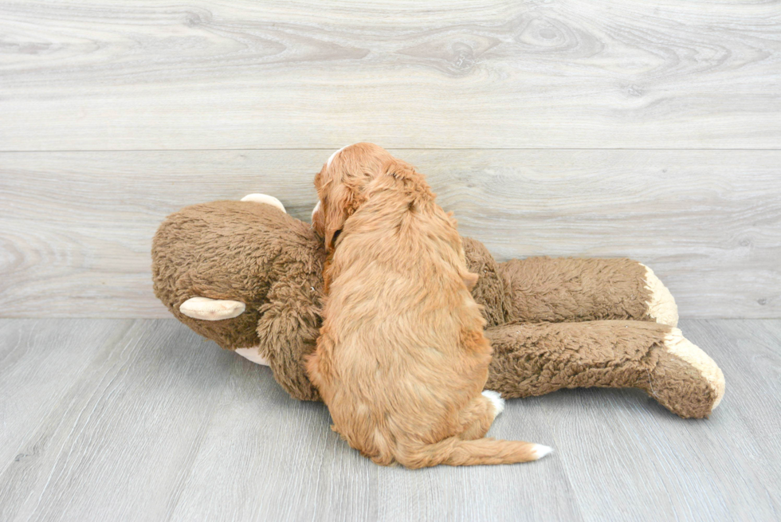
Depth-wise, which is further back, the point at (360,180) or the point at (752,177)?
the point at (752,177)
distance camera the golden puppy @ (400,323)
Give it in centimeters. Roughly is fine. Don't use digits.
sixty centimetres
Depth to the point at (597,438), please. Give it in centimeters. Roughly is fine. Don't use digits.
sixty-six centimetres
Depth of the point at (394,352) from the viewer? Give it in centimeters. Roughly is fine. Don't use digits.
sixty centimetres
Estimate, in the real 3D scene, the distance from the golden puppy @ (400,323) to the point at (752,177). Give it in centimeters. Roughly is fine. Don't use digits.
forty-six centimetres
Calculate the distance from the point at (360,180) to the point at (597,438). Give it in centimeters. Roughly is fine. Don't use digits.
thirty-three centimetres
